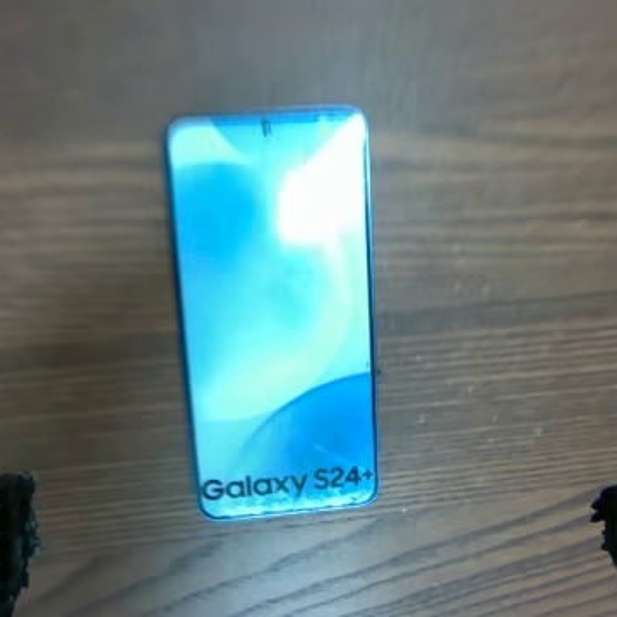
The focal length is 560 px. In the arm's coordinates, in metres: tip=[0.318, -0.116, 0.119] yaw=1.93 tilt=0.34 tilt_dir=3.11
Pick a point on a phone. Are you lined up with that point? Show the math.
Phone: pixel (269, 199)
Spot straight below the gripper: (263, 351)
Offset right in the picture ≈ 0.002 m
Offset up in the picture ≈ 0.057 m
Picture right, in the arm's axes = (cos(yaw), sin(yaw)) = (cos(1.93), sin(1.93)) = (-0.352, 0.936)
Picture up, in the arm's axes = (-sin(yaw), cos(yaw)) = (-0.936, -0.352)
Move = offset right · picture right + offset up · picture up = 0.002 · (-0.352, 0.936) + 0.057 · (-0.936, -0.352) = (-0.054, -0.018) m
Goal = tip + move = (0.318, -0.116) + (-0.054, -0.018) = (0.264, -0.134) m
Length of the move = √((-0.054)² + (-0.018)²) = 0.057 m
Lined up (within 0.02 m)? 0.057 ≥ 0.02, so no
